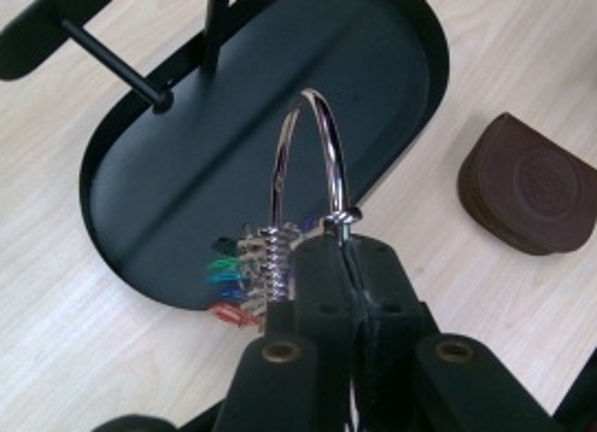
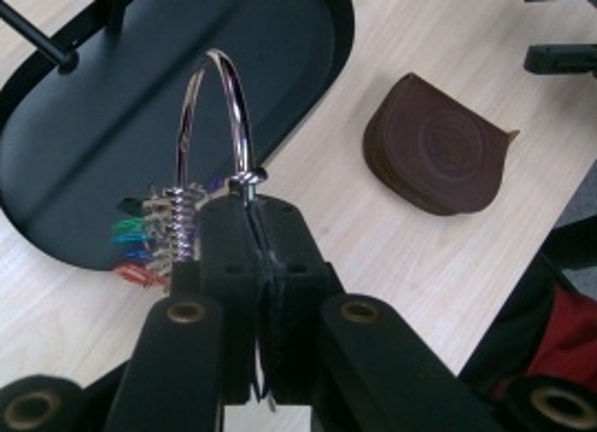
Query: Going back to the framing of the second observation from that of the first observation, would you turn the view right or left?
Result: right
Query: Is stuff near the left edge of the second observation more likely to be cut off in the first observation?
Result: no
